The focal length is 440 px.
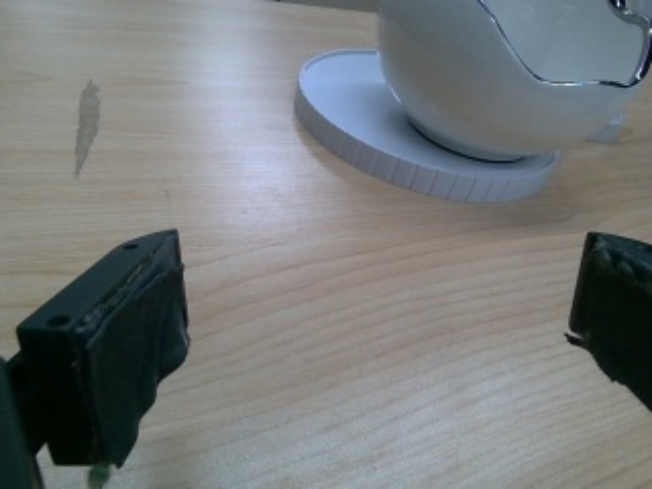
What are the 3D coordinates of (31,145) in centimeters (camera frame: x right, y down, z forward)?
(-12.9, -4.3, 19.5)

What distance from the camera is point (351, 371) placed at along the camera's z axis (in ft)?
0.46

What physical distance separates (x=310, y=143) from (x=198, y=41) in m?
0.15

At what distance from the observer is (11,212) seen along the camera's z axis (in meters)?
0.16

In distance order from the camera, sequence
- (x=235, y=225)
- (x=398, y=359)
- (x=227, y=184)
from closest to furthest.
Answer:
1. (x=398, y=359)
2. (x=235, y=225)
3. (x=227, y=184)

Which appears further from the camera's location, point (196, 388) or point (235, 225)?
point (235, 225)

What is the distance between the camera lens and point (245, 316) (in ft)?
0.49

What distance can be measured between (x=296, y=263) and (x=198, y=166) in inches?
2.93

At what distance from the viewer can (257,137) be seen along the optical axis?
0.780 feet

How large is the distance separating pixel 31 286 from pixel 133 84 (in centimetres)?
15.7

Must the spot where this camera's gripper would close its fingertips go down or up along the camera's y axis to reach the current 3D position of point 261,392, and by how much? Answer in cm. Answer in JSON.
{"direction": "down", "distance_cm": 3.6}

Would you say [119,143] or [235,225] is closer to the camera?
[235,225]

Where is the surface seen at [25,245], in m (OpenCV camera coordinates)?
(-0.103, 0.000, 0.153)

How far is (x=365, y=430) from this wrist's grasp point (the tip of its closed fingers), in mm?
48

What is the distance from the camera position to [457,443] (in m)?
0.13

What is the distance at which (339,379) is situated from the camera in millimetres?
137

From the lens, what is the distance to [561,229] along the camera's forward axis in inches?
8.98

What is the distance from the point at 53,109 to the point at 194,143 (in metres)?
0.07

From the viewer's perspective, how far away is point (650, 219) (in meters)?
0.26

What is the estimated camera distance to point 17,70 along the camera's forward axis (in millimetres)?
242

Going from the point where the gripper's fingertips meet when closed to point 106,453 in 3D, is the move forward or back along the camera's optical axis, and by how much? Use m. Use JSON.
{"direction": "back", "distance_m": 0.047}

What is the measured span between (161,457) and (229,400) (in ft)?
0.07

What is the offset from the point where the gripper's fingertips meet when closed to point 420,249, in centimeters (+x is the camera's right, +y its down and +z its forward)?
(3.0, -0.5, 8.0)

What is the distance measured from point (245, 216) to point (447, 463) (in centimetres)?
11.9

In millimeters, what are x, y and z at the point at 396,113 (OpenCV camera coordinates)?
(42, -78, 262)

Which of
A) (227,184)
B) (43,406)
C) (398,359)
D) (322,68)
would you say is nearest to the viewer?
(43,406)

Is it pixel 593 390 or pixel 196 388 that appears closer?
pixel 196 388
